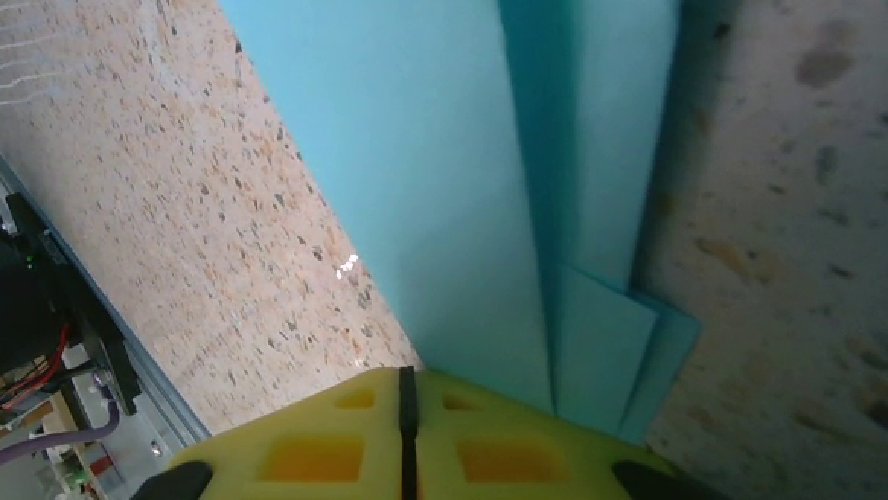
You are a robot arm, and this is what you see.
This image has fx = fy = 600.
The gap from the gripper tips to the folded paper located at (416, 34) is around 0.06 m.
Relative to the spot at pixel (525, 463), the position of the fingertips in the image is higher.
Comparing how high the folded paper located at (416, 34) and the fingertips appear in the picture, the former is higher.
